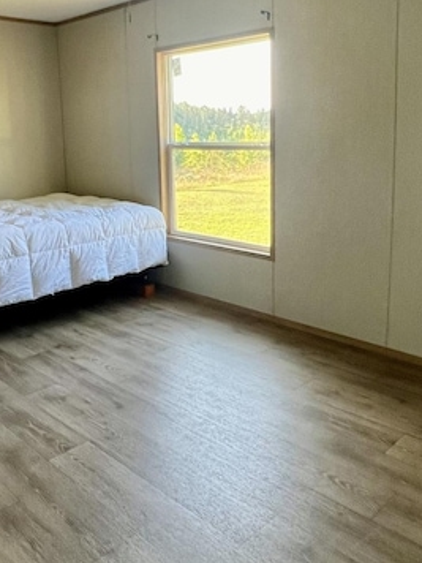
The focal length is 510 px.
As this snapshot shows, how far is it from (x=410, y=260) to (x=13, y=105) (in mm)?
4139

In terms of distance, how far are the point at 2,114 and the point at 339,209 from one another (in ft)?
11.8

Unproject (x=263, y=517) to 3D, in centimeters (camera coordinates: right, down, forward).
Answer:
(19, 84, 203)

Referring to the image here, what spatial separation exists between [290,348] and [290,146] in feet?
4.53

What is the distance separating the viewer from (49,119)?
5.34 meters

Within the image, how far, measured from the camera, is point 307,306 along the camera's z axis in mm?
3672

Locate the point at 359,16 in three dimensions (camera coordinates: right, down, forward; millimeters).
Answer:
(904, -1641, 2936)

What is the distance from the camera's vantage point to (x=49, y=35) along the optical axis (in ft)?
16.8

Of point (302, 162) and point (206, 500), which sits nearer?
point (206, 500)

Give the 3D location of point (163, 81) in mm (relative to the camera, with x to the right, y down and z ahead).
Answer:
(-420, -1782, 4243)

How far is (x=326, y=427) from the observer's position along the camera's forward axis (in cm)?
259

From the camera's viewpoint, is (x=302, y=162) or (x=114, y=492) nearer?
(x=114, y=492)

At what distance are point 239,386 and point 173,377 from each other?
401 mm

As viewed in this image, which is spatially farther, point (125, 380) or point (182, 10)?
point (182, 10)

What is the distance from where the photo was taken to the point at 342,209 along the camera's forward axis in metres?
3.33

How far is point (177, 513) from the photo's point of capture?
206 cm

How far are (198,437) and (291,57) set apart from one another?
2.46 metres

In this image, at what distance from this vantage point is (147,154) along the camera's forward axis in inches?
178

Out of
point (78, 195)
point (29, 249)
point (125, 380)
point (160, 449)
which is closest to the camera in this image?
point (160, 449)

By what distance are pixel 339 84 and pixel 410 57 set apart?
47cm

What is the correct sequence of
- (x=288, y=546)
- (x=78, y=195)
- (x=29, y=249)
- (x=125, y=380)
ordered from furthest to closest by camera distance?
(x=78, y=195) > (x=29, y=249) > (x=125, y=380) > (x=288, y=546)

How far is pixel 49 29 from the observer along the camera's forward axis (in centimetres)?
511

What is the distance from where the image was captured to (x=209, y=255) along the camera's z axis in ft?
14.0
